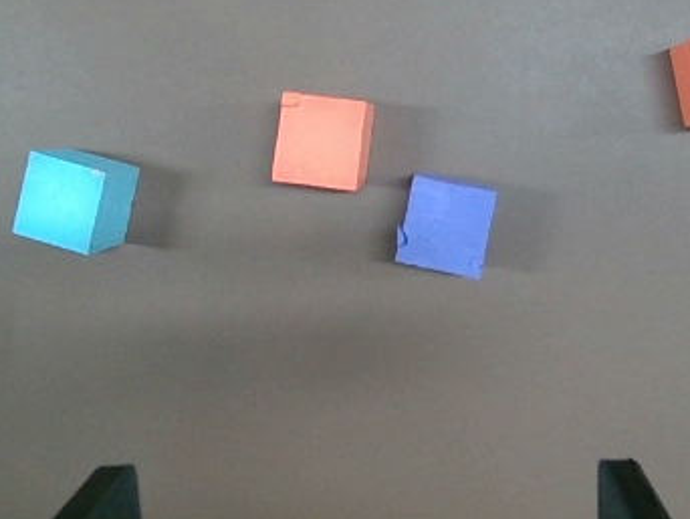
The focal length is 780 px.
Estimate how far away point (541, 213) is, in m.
0.588
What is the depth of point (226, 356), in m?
0.612
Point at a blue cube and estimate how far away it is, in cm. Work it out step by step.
Pixel: (79, 194)
Endpoints: (23, 188), (131, 215)
Size in pixels = √((131 - 23)² + (215 - 188)²) = 111 px
Real size ≈ 7.7 cm
Depth = focal length × real size / size in pixels = 780 × 7.7 / 111 = 54.1 cm
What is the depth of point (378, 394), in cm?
60.6
